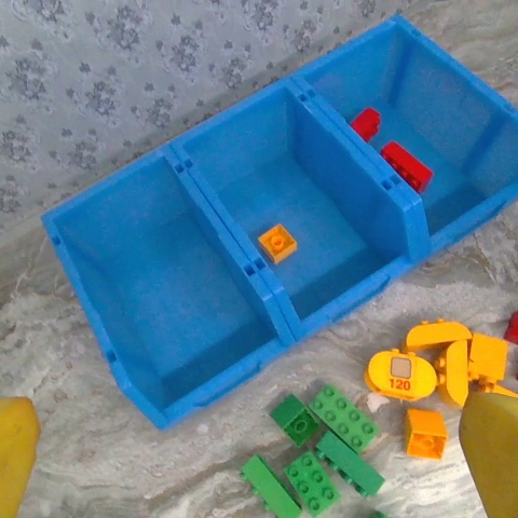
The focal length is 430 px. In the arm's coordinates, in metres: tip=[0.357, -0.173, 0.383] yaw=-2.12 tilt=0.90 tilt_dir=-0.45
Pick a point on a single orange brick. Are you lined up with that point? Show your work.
Single orange brick: at (277, 243)
Where the gripper would land if it went straight down: (290, 451)
Offset right in the image ≈ -0.004 m
Offset up in the image ≈ 0.221 m
Image right, in the arm's axes = (cos(yaw), sin(yaw)) = (cos(-2.12), sin(-2.12)) = (-0.522, -0.853)
Image up, in the arm's axes = (-sin(yaw), cos(yaw)) = (0.853, -0.522)
Move = offset right · image right + offset up · image up = -0.004 · (-0.522, -0.853) + 0.221 · (0.853, -0.522) = (0.191, -0.112) m
New position = tip + move = (0.357, -0.173) + (0.191, -0.112) = (0.548, -0.285) m
Distance to move = √(0.191² + (-0.112)²) = 0.221 m
Lined up (within 0.02 m)? 0.221 ≥ 0.02, so no
